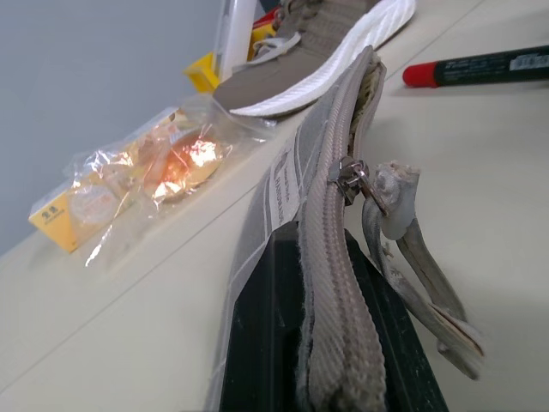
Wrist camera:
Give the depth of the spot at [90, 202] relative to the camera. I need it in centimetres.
37.7 centimetres
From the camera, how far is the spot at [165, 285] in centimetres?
23.5 centimetres
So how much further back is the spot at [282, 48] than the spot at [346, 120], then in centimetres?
23.9 centimetres
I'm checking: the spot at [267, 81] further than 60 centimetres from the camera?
no
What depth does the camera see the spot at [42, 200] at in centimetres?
39.1 centimetres
